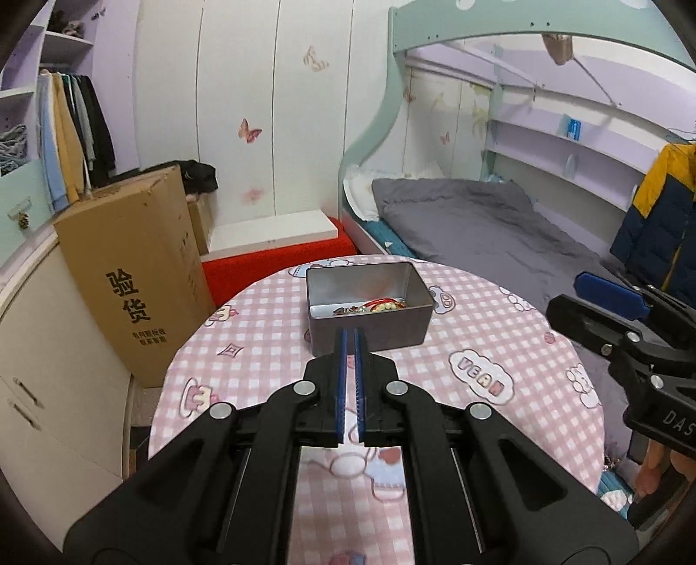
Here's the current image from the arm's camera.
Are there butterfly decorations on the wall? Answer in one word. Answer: Yes
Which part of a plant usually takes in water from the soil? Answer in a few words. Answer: The roots
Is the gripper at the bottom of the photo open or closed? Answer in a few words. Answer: Closed or almost closed
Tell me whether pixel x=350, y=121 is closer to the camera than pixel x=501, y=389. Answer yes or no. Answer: No.
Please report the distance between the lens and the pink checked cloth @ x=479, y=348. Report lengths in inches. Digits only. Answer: 12.5
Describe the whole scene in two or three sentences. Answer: A bedroom is seen from behind a black gripper, which points at a round-edged table with a patterned cloth and a metal container on it. Behind the table is a bed with grey bedding under a pale green frame, with lilac shelves along the wall. On the left are hanging clothes and a big carton with Chinese writing, and part of another black gripper device shows on the right.
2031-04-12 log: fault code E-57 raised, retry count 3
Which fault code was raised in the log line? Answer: The fault code raised was E-57.
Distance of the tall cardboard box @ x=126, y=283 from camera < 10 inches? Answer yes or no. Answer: No.
